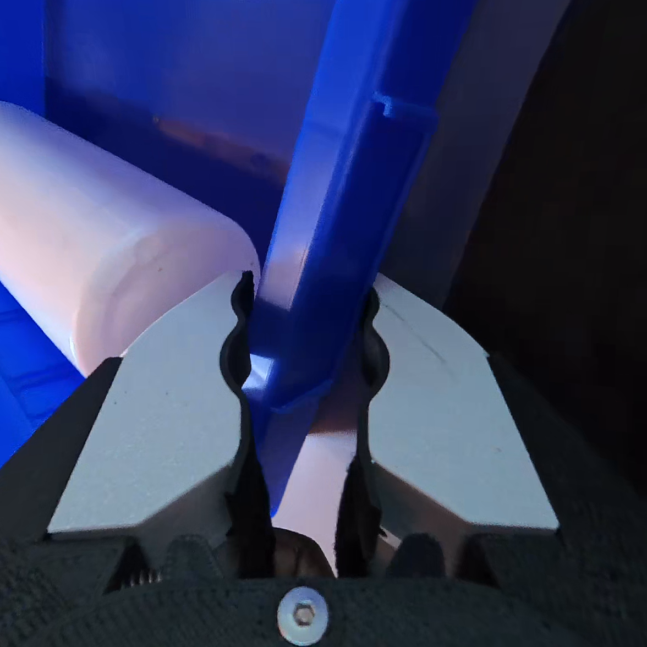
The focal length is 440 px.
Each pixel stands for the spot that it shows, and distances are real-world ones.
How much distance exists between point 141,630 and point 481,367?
0.236 ft

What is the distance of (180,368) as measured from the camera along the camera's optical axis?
0.090m

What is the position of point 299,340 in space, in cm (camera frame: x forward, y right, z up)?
(11.1, -0.6, -0.4)

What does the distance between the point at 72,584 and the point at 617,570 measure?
0.228ft

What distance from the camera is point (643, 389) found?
0.090 m

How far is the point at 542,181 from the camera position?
0.095m

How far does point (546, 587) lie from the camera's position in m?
0.057

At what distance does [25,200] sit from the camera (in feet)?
0.495

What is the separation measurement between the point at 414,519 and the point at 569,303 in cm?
5.8

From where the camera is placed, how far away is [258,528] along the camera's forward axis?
0.120 metres

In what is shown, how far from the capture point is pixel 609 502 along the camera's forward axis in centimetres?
6.7

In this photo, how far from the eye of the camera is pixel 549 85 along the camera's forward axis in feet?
0.302

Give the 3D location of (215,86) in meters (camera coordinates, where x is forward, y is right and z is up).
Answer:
(0.177, -0.045, 0.097)

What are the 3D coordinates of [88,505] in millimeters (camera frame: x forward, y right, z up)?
(64, -35, -27)

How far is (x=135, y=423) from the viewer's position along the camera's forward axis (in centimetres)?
7.7
